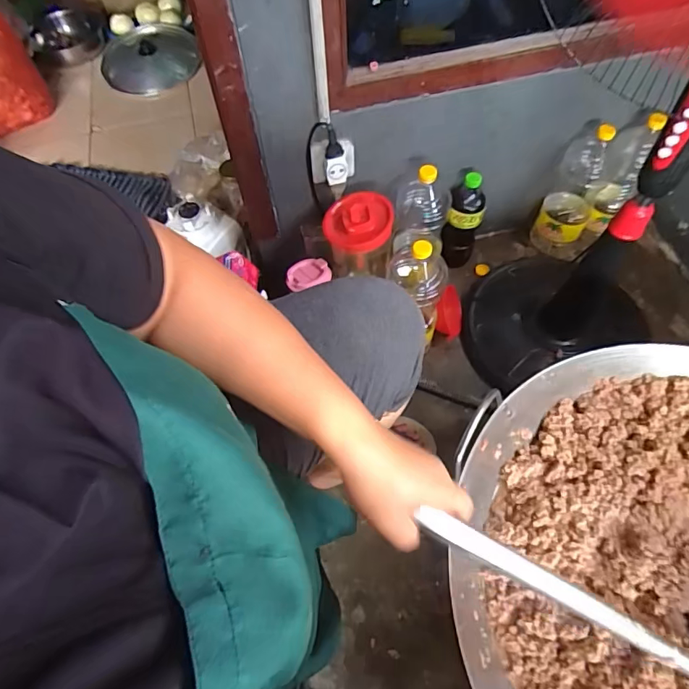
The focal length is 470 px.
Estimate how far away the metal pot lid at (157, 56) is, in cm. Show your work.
Edges: (100, 61), (202, 61)
Actual size: about 29.8 cm
Size in the image = 202 - 100 = 102 px
Distance from the camera = focal length * actual size / size in the image = 470 * 29.8 / 102 = 137.3 cm
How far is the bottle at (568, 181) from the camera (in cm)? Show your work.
Edges: (603, 121), (548, 254)
Actual size: about 30.8 cm
Size in the image = sqrt((603 - 548)^2 + (254 - 121)^2) = 144 px
Distance from the camera = focal length * actual size / size in the image = 470 * 30.8 / 144 = 100.5 cm
